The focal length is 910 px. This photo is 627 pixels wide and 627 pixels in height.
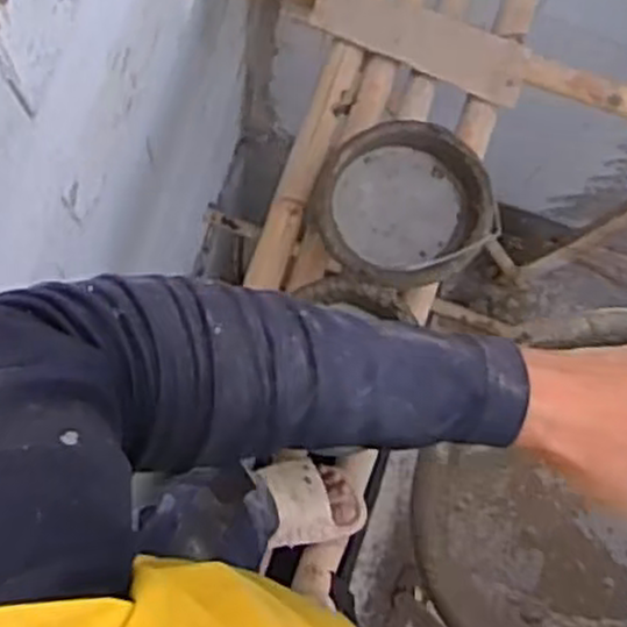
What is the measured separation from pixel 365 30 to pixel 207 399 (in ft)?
4.276

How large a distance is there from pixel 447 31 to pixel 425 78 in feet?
0.271

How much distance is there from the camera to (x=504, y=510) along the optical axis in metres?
0.626

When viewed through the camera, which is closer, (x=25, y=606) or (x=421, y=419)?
(x=25, y=606)

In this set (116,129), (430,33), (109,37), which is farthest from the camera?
(430,33)

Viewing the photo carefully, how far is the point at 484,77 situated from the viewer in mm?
1557

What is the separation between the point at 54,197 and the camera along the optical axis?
114.6 cm

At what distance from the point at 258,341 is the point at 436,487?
27.5cm

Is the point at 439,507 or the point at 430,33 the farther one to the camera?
the point at 430,33

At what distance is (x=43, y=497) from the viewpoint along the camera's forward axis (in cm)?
26.5

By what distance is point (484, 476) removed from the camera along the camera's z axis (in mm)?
630

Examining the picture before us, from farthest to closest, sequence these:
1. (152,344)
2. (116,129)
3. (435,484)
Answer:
(116,129) → (435,484) → (152,344)

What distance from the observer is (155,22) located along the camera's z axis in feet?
4.568

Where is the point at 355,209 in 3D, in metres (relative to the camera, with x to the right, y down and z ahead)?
(0.065, -0.159, 1.421)

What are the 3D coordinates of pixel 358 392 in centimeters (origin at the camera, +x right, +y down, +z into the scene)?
(1.9, 3.3, 38.1)

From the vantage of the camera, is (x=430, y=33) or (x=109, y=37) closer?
(x=109, y=37)

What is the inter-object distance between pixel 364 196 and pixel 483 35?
1.231 ft

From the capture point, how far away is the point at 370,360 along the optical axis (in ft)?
1.256

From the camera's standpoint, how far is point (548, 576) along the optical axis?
621 mm

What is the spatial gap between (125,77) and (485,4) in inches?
27.60

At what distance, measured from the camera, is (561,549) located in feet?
2.038

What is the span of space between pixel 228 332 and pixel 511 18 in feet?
4.842

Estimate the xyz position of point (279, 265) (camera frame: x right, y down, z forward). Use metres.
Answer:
(-0.056, -0.079, 1.519)
